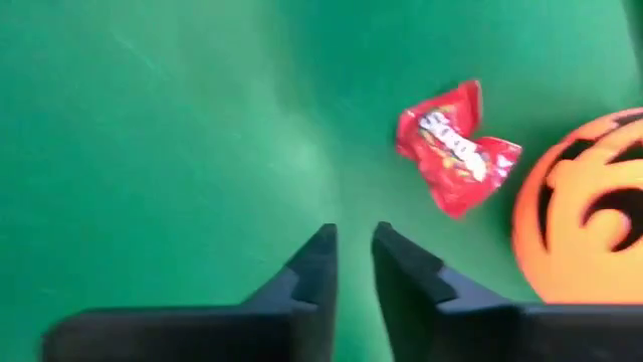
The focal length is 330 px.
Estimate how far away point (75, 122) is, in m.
0.217
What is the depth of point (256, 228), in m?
0.247
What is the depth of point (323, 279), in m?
0.068
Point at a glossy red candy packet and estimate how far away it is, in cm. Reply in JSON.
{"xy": [465, 166], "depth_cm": 20.3}
